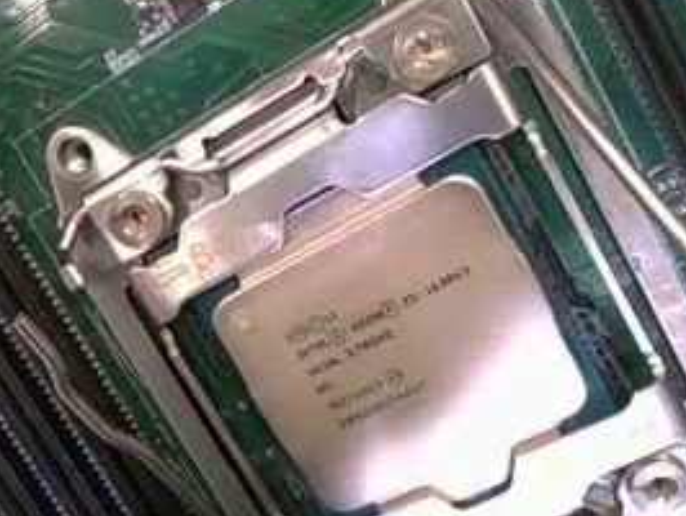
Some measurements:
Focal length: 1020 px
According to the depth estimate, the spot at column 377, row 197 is six inches from the camera.
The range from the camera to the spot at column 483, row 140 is six inches.
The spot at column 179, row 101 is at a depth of six inches.
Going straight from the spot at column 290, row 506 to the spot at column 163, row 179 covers two inches.
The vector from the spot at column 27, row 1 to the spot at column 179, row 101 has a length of one inch.
